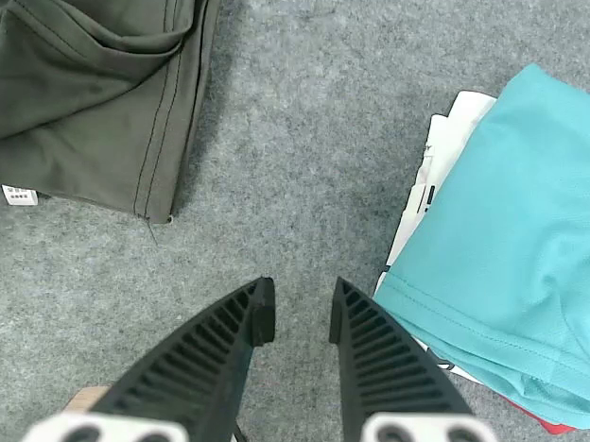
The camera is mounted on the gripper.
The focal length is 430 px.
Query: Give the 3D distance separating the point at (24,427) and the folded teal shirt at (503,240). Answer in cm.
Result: Measured in 3D, the distance from the point at (24,427) to the folded teal shirt at (503,240) is 28.6 centimeters.
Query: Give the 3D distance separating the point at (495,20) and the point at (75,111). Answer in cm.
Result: Measured in 3D, the distance from the point at (495,20) to the point at (75,111) is 27.9 centimeters.
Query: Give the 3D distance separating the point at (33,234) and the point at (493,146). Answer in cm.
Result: Measured in 3D, the distance from the point at (33,234) to the point at (493,146) is 26.1 centimeters.
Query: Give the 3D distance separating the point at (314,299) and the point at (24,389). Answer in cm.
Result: Measured in 3D, the distance from the point at (314,299) to the point at (24,389) is 17.2 centimeters.
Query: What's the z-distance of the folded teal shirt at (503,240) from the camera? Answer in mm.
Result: The depth of the folded teal shirt at (503,240) is 236 millimeters.
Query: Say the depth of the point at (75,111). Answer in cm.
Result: The range from the camera to the point at (75,111) is 24.5 centimeters.
